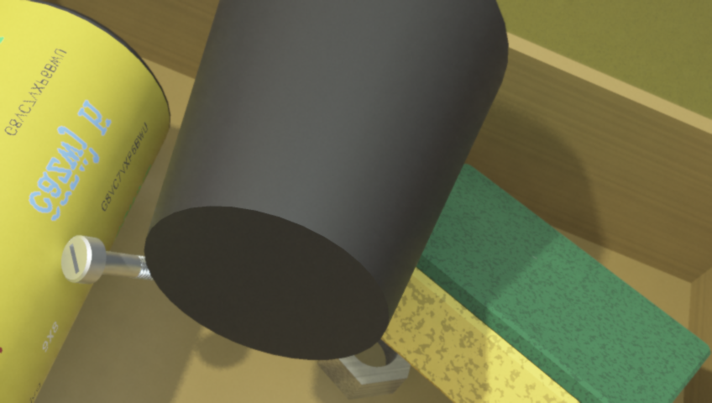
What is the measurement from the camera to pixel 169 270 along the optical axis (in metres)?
0.216

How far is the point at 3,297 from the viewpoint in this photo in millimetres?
220

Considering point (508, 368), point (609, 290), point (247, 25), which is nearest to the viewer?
point (247, 25)

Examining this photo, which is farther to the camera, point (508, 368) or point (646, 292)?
point (646, 292)

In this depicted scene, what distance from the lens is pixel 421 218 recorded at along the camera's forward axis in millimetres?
215

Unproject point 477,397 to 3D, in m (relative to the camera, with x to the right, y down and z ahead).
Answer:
(0.033, 0.053, 0.263)

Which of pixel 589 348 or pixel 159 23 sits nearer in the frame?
pixel 589 348

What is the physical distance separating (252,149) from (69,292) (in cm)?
7.3

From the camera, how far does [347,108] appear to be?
0.205m

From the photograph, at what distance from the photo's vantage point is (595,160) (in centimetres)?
32.2

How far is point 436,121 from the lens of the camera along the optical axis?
8.62 inches

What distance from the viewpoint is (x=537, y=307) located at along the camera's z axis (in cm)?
26.4

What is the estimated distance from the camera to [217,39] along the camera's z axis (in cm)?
23.0

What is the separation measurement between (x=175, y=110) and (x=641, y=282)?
17.9cm

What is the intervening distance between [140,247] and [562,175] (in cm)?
14.3

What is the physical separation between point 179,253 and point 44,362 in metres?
0.052

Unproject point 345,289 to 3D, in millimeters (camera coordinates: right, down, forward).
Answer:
(-2, 18, 203)
